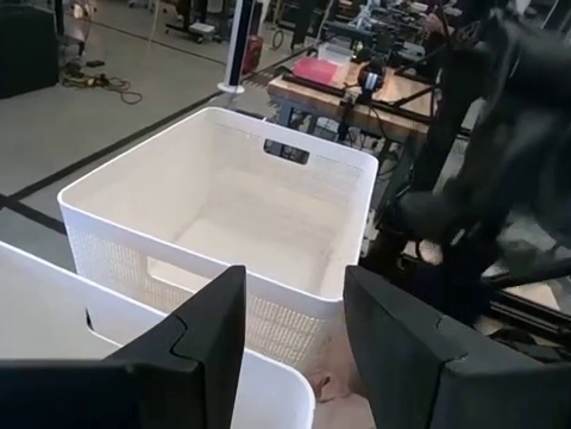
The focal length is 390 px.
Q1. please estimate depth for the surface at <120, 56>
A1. about 4.19 m

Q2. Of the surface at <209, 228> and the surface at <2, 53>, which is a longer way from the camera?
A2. the surface at <2, 53>

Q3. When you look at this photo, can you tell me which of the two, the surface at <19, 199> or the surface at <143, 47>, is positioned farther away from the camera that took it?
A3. the surface at <143, 47>

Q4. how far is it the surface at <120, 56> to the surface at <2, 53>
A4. about 1.68 m

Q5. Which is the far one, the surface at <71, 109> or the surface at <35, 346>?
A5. the surface at <71, 109>

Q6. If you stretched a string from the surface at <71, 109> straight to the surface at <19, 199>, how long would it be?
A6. about 1.28 m

